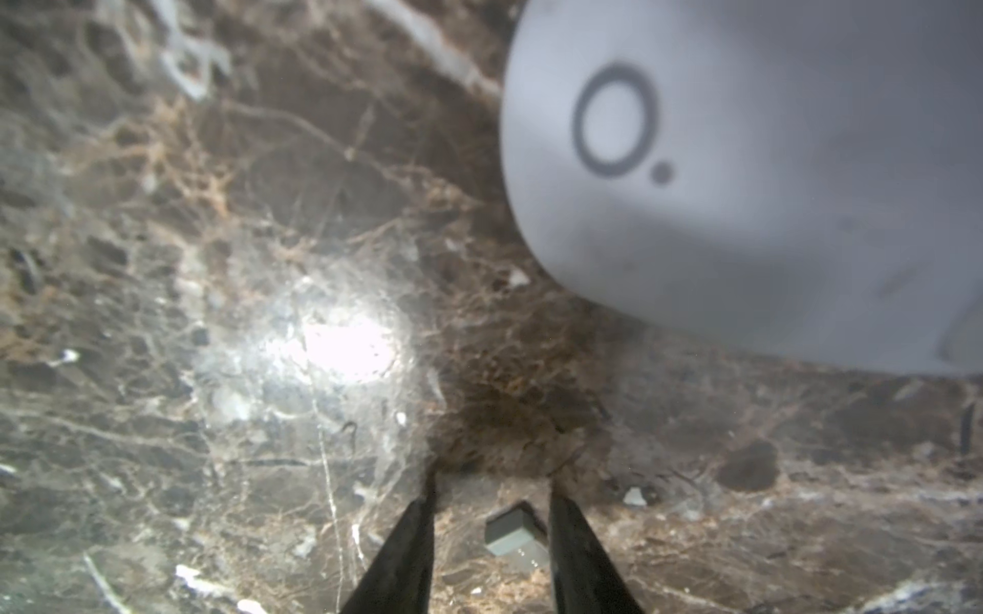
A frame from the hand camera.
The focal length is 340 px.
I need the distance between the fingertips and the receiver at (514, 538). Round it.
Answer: 1 cm
